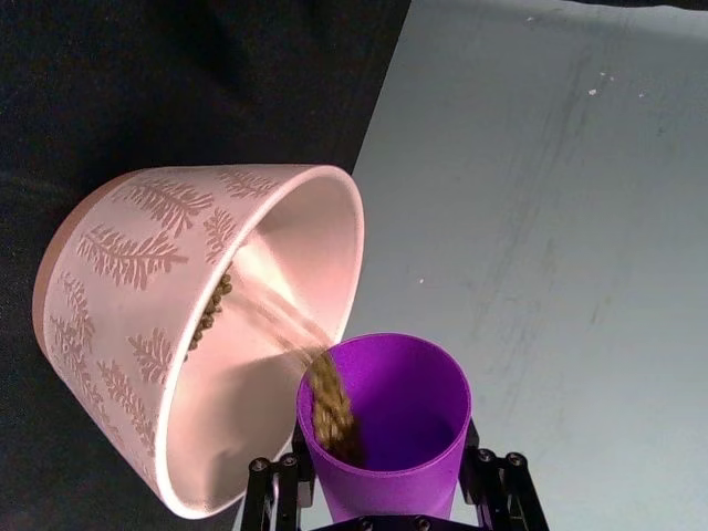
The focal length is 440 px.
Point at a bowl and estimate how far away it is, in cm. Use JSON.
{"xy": [123, 277], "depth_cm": 12.0}
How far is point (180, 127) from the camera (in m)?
0.18
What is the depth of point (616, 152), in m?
0.58
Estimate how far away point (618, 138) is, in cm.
58.1
